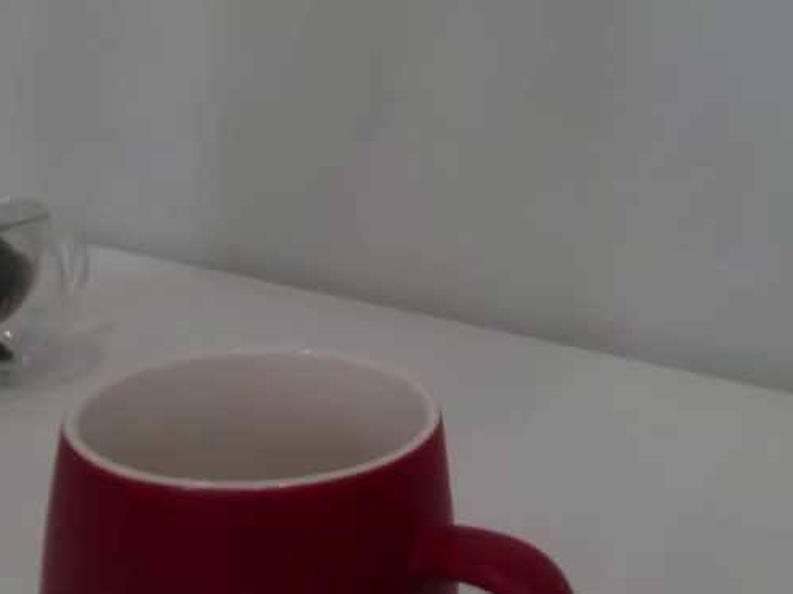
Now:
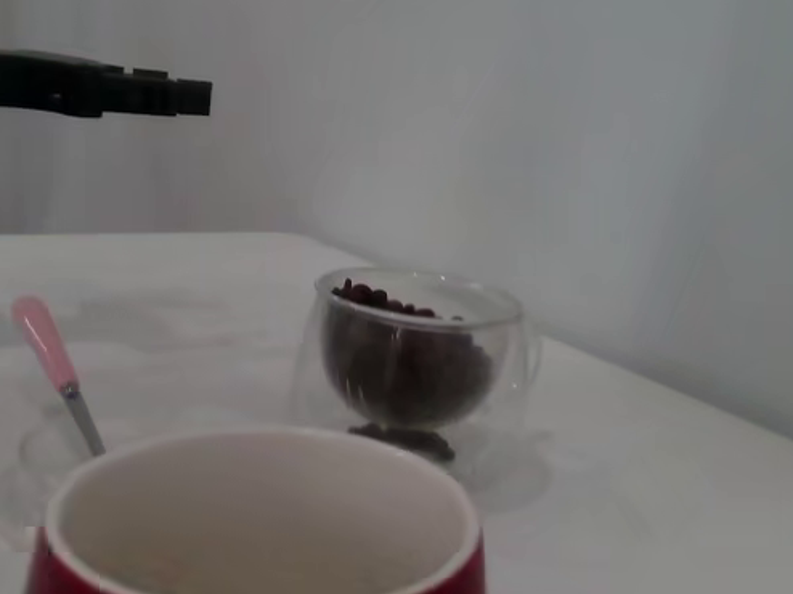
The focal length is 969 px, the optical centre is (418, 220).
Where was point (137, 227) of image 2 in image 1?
out of view
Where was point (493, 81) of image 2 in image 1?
[29, 17]
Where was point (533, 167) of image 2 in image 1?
[82, 96]
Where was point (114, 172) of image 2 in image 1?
out of view
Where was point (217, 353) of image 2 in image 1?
out of view
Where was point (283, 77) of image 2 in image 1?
out of view
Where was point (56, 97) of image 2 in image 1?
out of view
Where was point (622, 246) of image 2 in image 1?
[171, 157]
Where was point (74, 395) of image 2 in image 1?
out of view
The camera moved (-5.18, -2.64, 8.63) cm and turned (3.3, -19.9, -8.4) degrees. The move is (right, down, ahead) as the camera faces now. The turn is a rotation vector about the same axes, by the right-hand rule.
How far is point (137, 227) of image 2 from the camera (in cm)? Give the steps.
In image 1: out of view, so can't triangulate
Estimated depth ~ 105.8 cm
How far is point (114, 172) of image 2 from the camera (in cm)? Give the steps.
In image 1: out of view, so can't triangulate
Estimated depth ~ 108.6 cm
